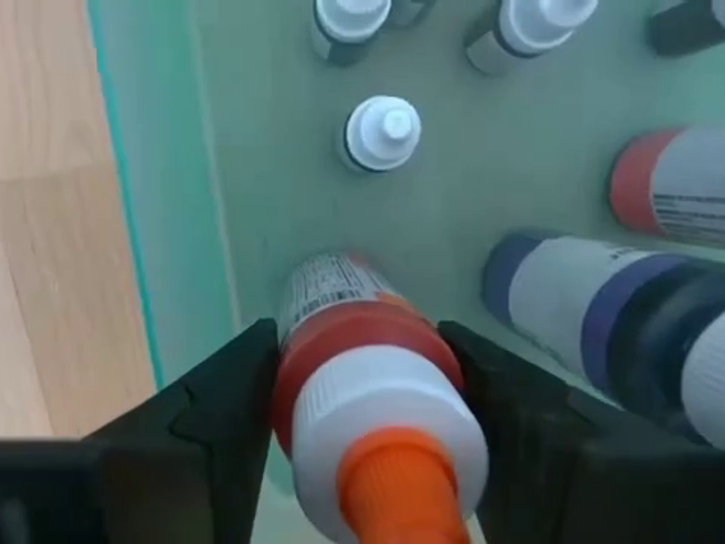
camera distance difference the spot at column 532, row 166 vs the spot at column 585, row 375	0.053 m
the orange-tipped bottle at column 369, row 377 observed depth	0.068 m
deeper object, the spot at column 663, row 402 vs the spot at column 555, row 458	the spot at column 663, row 402
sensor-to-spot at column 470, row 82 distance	0.154 m
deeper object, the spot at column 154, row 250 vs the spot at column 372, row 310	the spot at column 154, row 250
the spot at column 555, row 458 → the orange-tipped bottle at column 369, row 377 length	0.027 m
